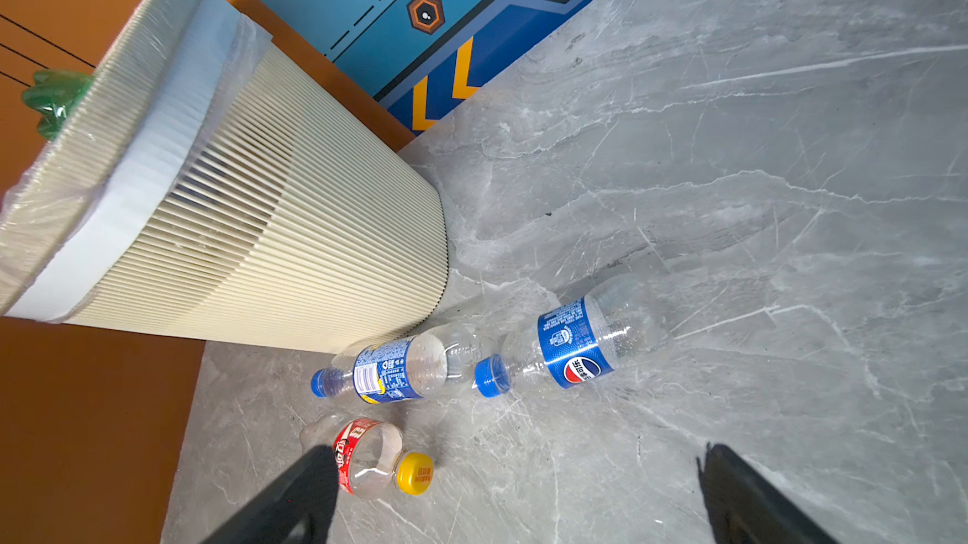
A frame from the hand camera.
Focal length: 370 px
In the photo, is the cream slatted bin at (x=278, y=242) further right or further left than the blue-labelled bottle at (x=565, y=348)?
Left.

To drag the blue-labelled bottle across to the cream slatted bin at (x=278, y=242), does it go up or down in the image?
Up.

